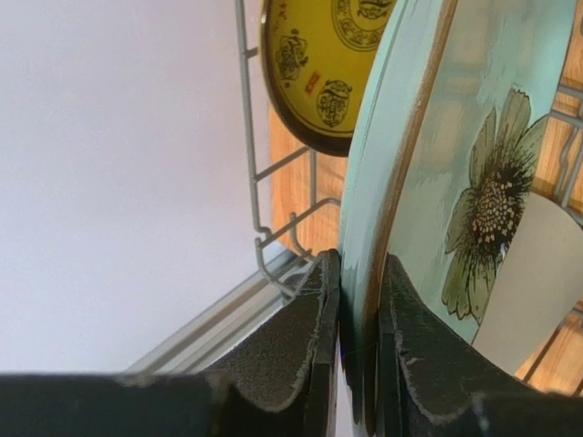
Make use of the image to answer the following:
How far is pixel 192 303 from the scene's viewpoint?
21.56 inches

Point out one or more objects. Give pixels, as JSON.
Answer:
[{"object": "pale green flowered plate", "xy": [483, 67]}]

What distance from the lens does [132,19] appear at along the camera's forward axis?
0.361 meters

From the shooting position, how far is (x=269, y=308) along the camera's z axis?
58.2 cm

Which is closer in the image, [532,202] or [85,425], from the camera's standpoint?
[85,425]

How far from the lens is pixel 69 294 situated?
0.433 metres

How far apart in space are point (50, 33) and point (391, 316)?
295 millimetres

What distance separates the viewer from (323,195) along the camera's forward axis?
490 mm

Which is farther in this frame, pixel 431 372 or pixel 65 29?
pixel 65 29

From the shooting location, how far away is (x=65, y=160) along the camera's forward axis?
1.234ft

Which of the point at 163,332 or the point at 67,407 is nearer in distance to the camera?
the point at 67,407

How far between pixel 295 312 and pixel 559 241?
260 mm

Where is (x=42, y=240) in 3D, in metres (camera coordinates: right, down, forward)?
(-0.154, 0.013, 0.393)

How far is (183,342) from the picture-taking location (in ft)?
1.793

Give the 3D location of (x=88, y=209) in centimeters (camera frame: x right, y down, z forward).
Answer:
(-13.2, -0.6, 40.7)

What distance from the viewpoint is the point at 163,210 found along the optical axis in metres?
0.460

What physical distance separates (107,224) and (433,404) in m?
0.392

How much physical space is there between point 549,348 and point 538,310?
11.1 centimetres
